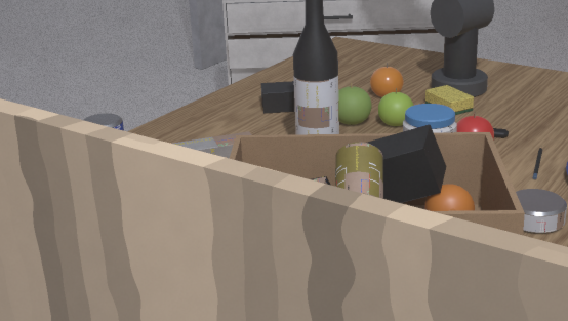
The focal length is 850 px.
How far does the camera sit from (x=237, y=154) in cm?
122.5

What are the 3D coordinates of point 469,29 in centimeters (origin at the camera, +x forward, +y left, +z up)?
(168.5, -37.2, 26.4)

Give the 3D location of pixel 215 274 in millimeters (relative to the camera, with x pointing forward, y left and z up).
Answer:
(603, 48, -81)

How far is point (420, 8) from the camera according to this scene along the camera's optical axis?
2.892 metres

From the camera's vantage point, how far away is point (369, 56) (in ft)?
6.611

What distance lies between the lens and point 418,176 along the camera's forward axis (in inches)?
44.78

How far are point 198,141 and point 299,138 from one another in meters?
0.279

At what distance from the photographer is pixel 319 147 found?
1.267m

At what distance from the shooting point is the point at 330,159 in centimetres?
127.5

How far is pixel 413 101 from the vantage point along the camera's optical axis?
1.727 metres

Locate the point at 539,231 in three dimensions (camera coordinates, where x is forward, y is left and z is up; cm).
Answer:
(120.0, -36.6, -10.1)

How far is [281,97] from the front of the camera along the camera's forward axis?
5.522ft

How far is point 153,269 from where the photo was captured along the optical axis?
2.110ft
